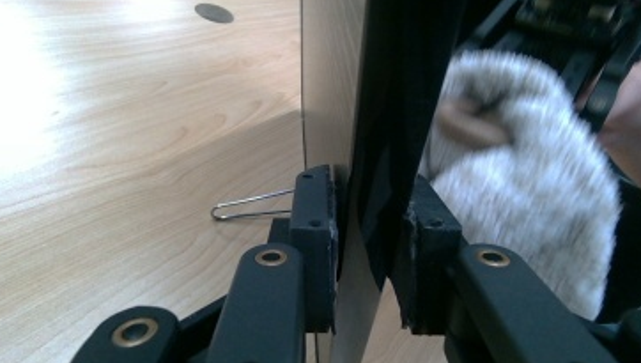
How do the surface at (445, 46) and the surface at (248, 115) compare, which is closer to the camera? Tell me briefly.
Should be the surface at (445, 46).
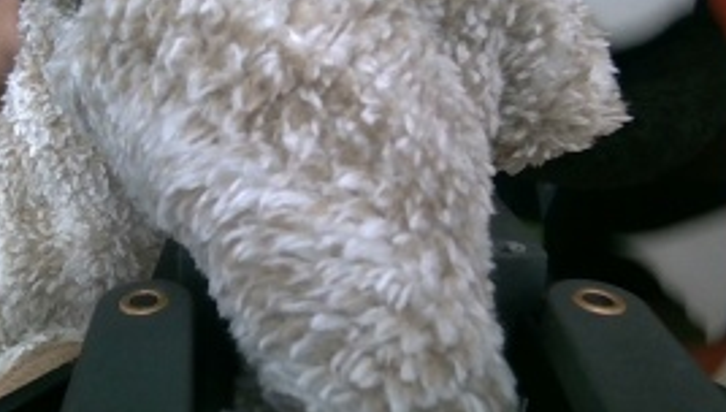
How do the surface at (1, 50) and the surface at (375, 361) compare, which is closer to the camera? Tell me briefly.
Should be the surface at (375, 361).
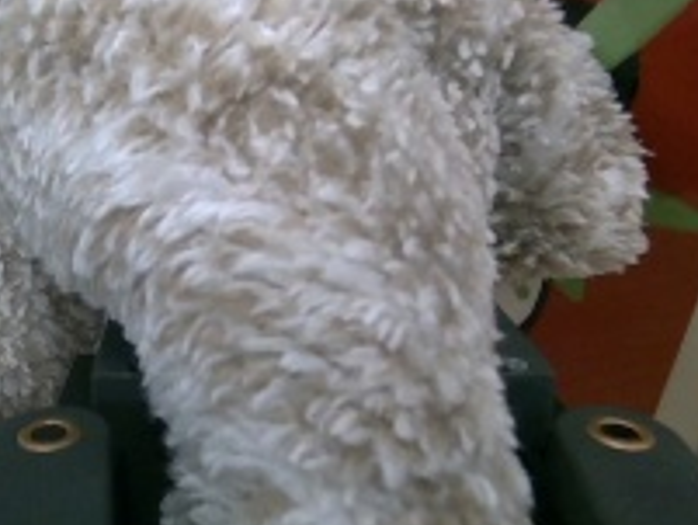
How do the surface at (67, 335) and the cloth at (258, 224) compare, which is closer to the camera? Tell me briefly.
Should be the cloth at (258, 224).
